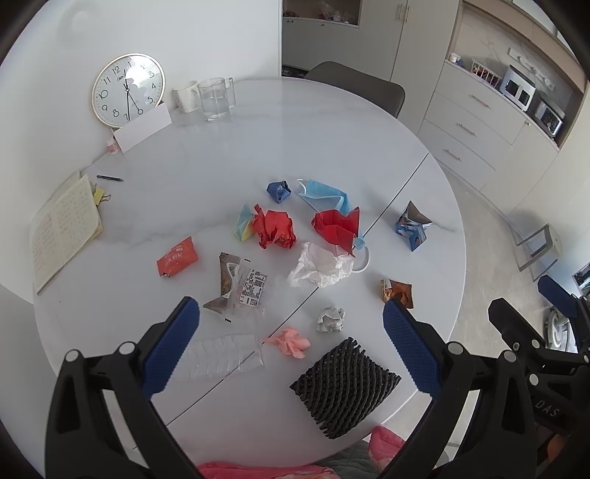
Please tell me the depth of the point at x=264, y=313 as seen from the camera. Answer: 320 mm
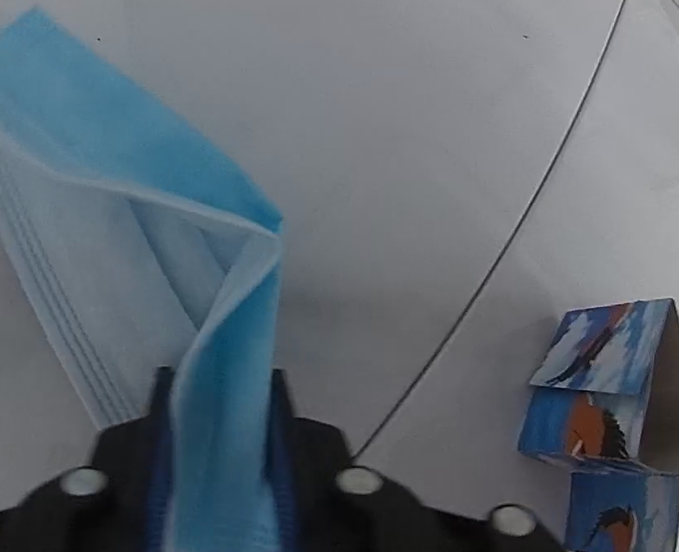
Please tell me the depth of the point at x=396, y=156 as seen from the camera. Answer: 164 mm
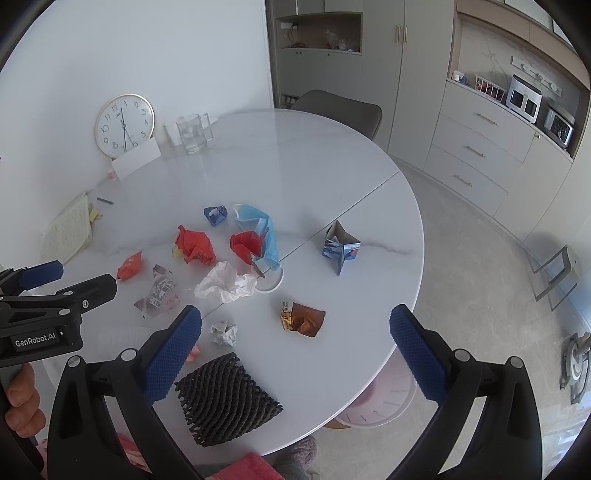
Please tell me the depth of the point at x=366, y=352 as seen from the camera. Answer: 292 mm
